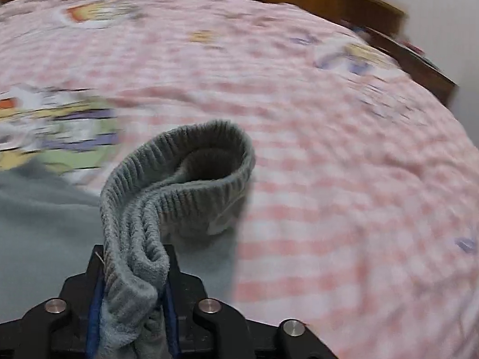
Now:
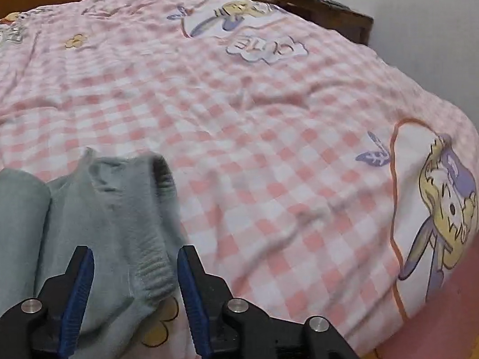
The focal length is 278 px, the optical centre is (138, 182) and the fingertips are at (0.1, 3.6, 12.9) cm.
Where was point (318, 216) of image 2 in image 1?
[426, 289]
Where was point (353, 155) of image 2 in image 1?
[453, 237]
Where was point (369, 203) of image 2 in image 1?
[458, 285]
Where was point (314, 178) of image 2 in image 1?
[426, 251]
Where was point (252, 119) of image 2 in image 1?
[384, 178]
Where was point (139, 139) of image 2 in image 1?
[291, 170]
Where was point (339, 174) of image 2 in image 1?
[441, 252]
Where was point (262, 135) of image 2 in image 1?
[393, 198]
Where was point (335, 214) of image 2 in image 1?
[436, 289]
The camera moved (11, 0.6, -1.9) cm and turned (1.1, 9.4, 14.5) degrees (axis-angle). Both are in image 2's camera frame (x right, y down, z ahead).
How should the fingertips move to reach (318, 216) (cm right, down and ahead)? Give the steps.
In image 1: (426, 289)
Lens distortion: too large to triangulate
Depth by eye ~ 19.5 cm
Right of the camera ~ 15.0 cm
Down from the camera ~ 2.8 cm
From the fingertips = (right, down, depth) - fingertips = (15.0, 2.8, 19.5) - (0.1, 3.6, 12.9) = (14.9, -0.8, 6.6) cm
Between the fingers? no
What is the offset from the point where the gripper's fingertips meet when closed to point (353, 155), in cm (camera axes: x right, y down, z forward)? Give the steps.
In image 1: (453, 237)
Lens distortion: too large to triangulate
Depth by eye ~ 21.7 cm
Right of the camera ~ 21.7 cm
Down from the camera ~ -2.7 cm
From the fingertips = (right, down, depth) - fingertips = (21.7, -2.7, 21.7) - (0.1, 3.6, 12.9) = (21.6, -6.3, 8.8) cm
Between the fingers? no
